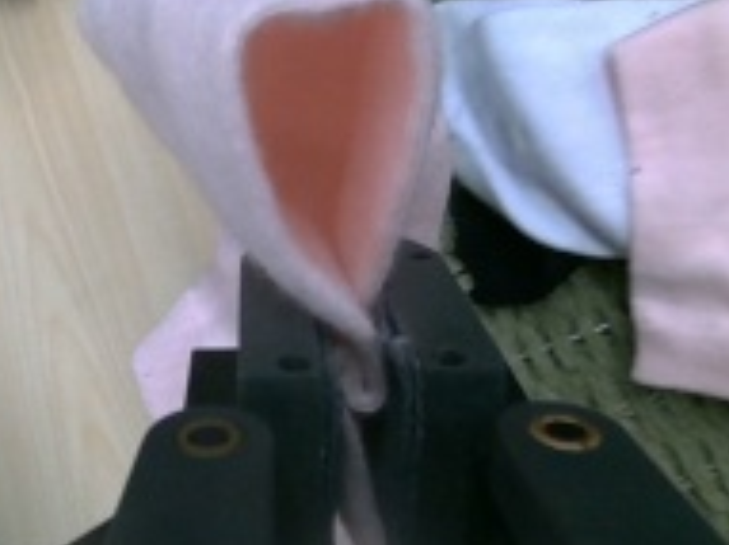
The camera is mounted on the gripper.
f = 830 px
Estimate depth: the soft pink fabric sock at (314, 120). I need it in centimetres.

10.8 cm

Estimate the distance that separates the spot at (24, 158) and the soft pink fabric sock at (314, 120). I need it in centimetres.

24.9 cm

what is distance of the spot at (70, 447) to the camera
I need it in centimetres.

29.1 cm

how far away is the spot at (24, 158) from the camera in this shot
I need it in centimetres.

31.9 cm

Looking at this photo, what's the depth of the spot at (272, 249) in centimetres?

9.8 cm

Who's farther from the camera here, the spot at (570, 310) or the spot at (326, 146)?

the spot at (570, 310)

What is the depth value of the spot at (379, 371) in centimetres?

8.9 cm

